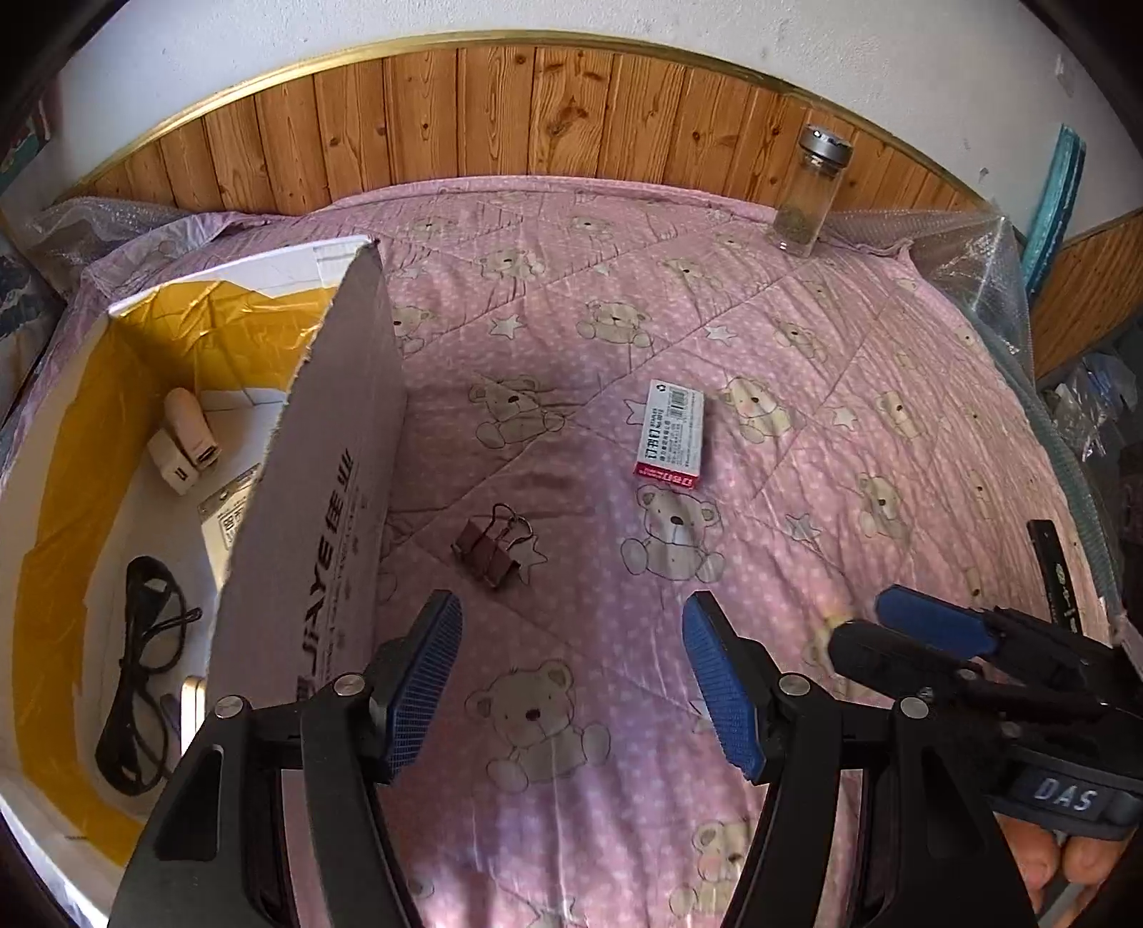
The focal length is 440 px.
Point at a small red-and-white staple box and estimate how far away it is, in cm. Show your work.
Pixel: (672, 436)
Edges: (641, 428), (703, 439)
Apparent size = √((703 - 641)² + (439 - 428)²) = 63 px
Physical size ≈ 3.8 cm
Depth = focal length × physical size / apparent size = 440 × 3.8 / 63 = 26.5 cm
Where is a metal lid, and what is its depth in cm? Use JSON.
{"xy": [826, 146], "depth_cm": 34.3}
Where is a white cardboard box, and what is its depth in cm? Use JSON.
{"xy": [322, 500], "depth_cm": 13.8}
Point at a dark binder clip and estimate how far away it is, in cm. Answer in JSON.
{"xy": [490, 550], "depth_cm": 21.3}
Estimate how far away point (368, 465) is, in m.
0.192
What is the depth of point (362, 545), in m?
0.181
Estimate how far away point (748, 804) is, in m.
0.161
